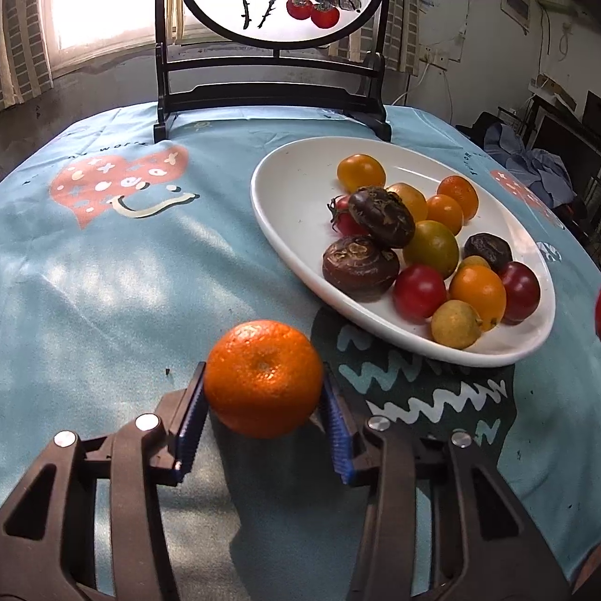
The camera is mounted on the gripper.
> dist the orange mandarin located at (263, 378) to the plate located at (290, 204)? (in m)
0.148 m.
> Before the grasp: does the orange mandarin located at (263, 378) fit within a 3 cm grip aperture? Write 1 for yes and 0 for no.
0
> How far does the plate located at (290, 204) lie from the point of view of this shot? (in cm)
20.4 cm.
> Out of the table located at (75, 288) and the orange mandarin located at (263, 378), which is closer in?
The orange mandarin.
